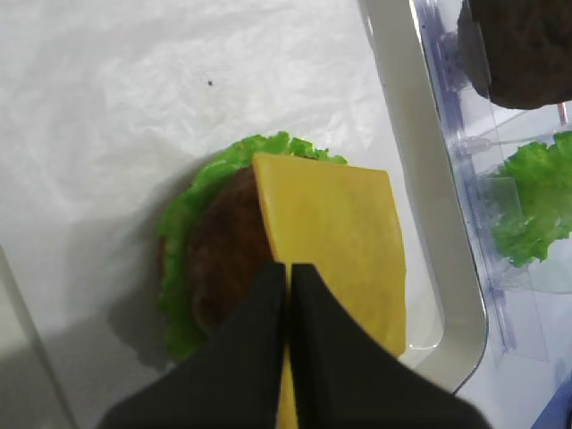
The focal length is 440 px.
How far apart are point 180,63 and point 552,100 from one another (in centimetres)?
21.8

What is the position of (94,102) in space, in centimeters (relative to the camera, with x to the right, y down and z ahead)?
(-7.2, -3.4, 16.6)

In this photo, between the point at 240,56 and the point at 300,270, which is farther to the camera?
the point at 240,56

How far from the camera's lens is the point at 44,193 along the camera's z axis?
0.510ft

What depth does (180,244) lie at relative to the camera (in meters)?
0.160

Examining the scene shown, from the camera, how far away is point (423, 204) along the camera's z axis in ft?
0.889

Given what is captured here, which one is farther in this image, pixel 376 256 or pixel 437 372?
pixel 437 372

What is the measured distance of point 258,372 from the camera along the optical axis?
68mm

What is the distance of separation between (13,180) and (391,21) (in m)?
0.201

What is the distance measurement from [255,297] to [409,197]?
0.192 m

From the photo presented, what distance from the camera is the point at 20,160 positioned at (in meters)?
0.152

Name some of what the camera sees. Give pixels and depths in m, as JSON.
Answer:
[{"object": "orange cheese", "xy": [335, 231], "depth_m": 0.161}, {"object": "meat patty", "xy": [227, 258], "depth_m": 0.150}]

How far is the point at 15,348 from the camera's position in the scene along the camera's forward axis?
0.150m

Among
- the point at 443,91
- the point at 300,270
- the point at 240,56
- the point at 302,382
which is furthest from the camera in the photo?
the point at 443,91

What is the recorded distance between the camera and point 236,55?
20.1 centimetres

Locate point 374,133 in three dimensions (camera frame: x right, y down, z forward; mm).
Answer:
(50, -35, 251)

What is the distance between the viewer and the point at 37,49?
0.156m
